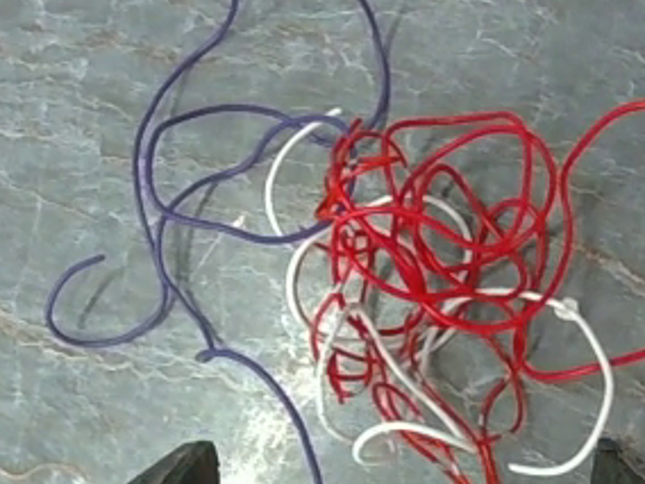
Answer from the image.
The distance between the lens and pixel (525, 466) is 22.9 centimeters.
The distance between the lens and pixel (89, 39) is 29.2 centimeters.
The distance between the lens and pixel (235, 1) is 27.0 centimeters.
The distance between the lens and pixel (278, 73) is 27.1 centimeters.
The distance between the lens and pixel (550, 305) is 23.5 centimeters.
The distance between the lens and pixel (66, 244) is 28.3 centimeters.
